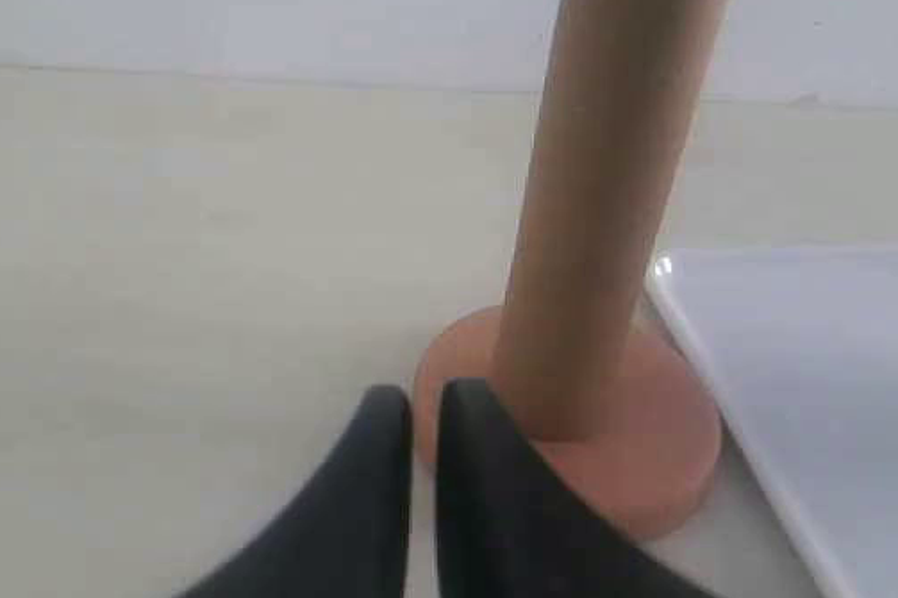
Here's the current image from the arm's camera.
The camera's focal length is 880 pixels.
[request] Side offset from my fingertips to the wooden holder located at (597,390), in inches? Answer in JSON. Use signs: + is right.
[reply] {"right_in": 2.6}
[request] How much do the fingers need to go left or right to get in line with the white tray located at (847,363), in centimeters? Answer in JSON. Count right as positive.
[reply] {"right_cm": 20.8}
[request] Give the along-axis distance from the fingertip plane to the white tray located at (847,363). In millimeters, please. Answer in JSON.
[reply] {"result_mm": 293}
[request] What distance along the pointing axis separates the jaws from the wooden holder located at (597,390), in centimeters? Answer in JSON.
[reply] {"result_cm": 19.9}
